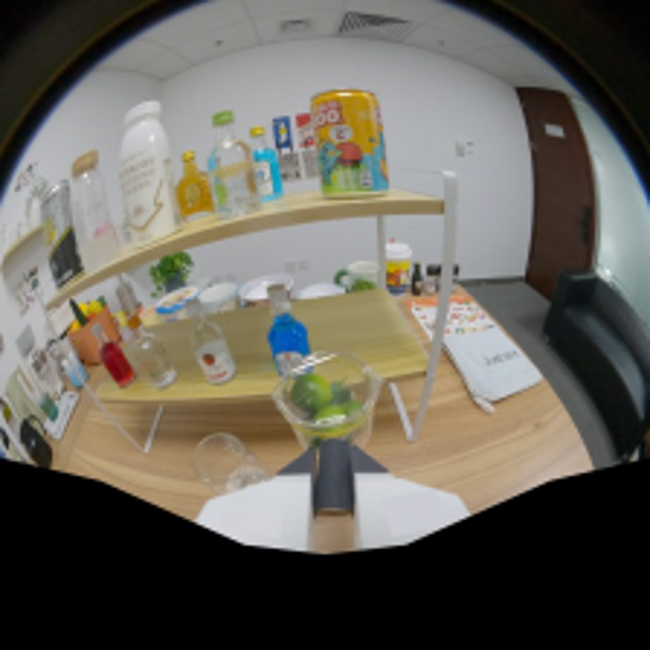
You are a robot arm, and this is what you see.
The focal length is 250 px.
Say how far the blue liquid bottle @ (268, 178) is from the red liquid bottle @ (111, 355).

300 mm

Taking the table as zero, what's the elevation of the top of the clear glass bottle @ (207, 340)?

237 mm

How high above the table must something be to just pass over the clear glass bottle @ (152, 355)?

251 mm

